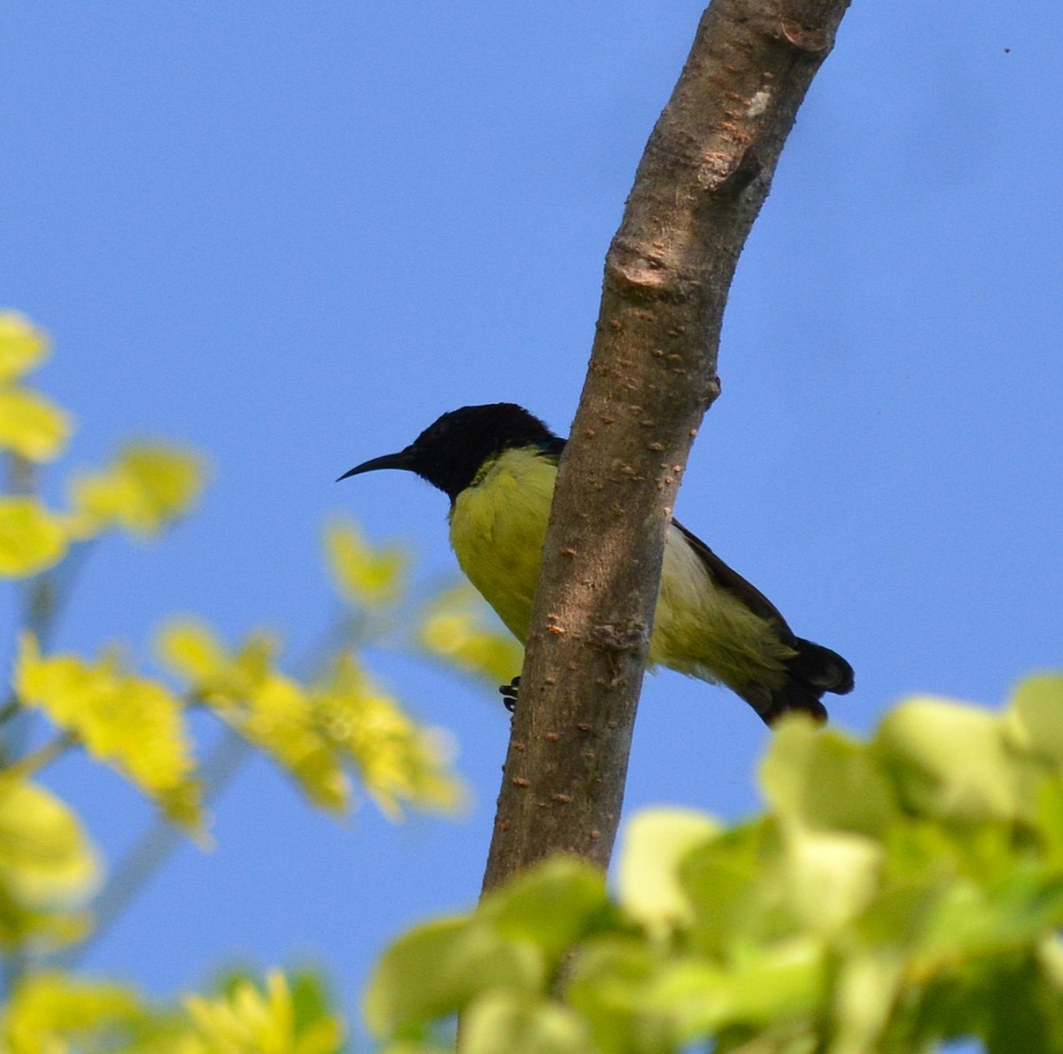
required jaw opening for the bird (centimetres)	4.3
